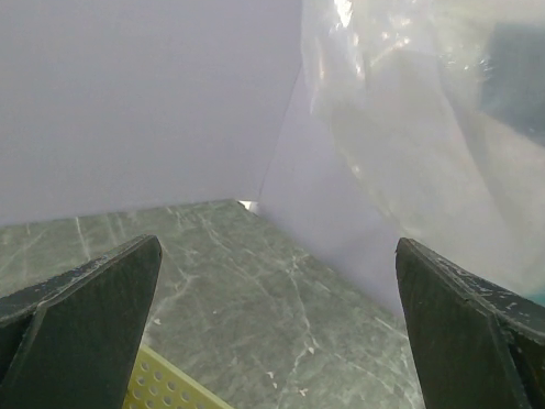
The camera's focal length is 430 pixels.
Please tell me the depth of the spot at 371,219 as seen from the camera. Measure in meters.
Somewhere near 0.752 meters.
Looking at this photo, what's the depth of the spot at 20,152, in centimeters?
It's about 56.7 centimeters away.
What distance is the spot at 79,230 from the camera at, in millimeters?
About 643 millimeters from the camera.
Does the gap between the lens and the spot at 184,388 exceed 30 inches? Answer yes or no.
no
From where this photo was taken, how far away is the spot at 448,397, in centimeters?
The depth is 10.1 centimeters.
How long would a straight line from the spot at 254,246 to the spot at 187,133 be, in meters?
Estimated: 0.225 meters.
